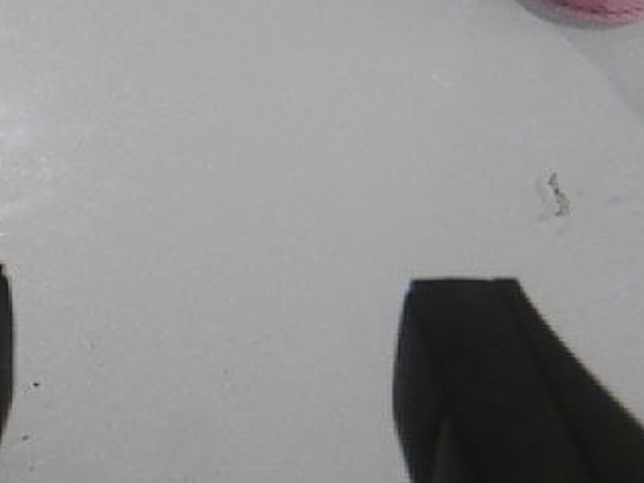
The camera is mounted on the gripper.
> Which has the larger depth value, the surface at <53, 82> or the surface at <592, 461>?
The surface at <53, 82> sits farther back.
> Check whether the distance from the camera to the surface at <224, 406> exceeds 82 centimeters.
no
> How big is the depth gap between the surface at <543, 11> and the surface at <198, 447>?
That's about 8.5 centimeters.
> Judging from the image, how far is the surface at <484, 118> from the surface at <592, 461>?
Roughly 30.7 centimeters.
